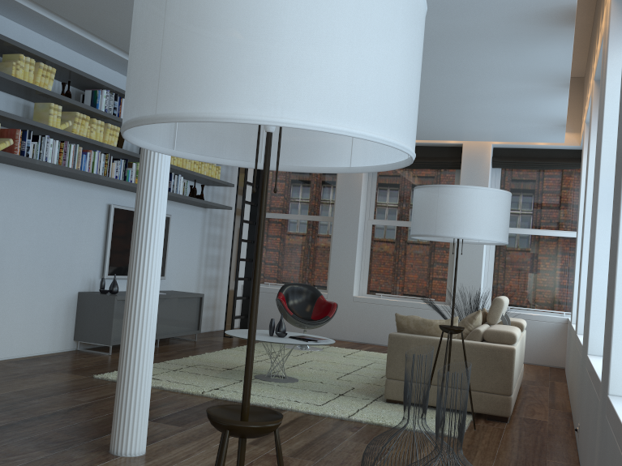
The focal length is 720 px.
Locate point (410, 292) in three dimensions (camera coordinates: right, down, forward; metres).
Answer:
(1.48, 0.88, 10.80)

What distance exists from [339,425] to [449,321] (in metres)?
1.45

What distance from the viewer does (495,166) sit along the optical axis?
1047cm

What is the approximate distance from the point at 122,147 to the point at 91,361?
2.46 metres

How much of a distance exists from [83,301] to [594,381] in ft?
17.0

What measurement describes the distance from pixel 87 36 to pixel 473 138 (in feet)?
18.1

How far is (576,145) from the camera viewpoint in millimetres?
9908

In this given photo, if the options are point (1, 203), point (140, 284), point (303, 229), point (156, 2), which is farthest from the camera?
point (303, 229)

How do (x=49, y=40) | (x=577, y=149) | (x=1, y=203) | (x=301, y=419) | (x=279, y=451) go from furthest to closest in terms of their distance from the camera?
(x=577, y=149), (x=49, y=40), (x=1, y=203), (x=301, y=419), (x=279, y=451)

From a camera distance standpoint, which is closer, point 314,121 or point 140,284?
point 314,121

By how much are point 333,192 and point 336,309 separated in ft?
8.60

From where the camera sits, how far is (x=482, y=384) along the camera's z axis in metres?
5.71

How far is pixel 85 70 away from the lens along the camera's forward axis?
283 inches

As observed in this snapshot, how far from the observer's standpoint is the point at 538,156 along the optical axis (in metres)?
10.3

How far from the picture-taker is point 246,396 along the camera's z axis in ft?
5.55

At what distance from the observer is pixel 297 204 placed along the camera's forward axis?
11497 mm

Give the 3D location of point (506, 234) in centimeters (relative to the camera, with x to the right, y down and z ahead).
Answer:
(137, 1, 514)

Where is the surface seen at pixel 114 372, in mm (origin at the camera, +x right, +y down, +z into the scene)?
(-1691, 1202, 6131)

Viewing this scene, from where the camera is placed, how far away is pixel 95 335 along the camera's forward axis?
23.7 feet

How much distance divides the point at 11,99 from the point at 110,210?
1.81 metres

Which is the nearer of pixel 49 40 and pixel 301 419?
pixel 301 419

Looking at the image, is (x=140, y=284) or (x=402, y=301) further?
(x=402, y=301)

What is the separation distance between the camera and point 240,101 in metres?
1.39
